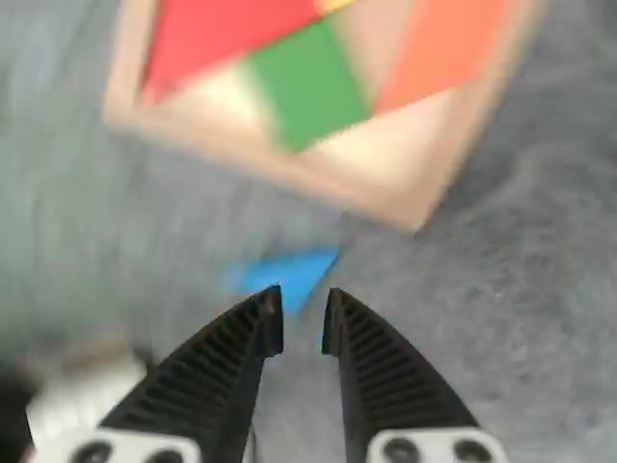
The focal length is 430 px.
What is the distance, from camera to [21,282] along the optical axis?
0.607ft

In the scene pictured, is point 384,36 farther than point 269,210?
No

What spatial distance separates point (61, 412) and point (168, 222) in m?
0.101

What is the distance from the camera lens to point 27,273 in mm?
183

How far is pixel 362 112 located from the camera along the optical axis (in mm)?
148

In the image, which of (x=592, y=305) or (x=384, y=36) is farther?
(x=592, y=305)

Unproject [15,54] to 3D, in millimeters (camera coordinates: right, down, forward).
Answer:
(-104, -61, 149)

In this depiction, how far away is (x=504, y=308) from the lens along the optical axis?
0.191m

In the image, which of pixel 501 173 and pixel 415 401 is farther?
pixel 501 173

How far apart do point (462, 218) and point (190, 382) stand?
125mm

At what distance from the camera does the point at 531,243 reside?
17.8 centimetres

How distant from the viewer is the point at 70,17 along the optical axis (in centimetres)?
14.4

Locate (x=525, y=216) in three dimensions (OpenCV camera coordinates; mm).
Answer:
(82, -6, 174)

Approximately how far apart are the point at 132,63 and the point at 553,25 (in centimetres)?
14.1

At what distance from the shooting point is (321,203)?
0.171 metres

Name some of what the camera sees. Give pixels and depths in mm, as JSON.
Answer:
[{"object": "light blue triangle", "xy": [289, 273], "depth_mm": 176}, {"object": "tray", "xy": [387, 169], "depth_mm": 160}]

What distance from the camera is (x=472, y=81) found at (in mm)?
145

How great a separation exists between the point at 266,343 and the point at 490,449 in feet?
0.199
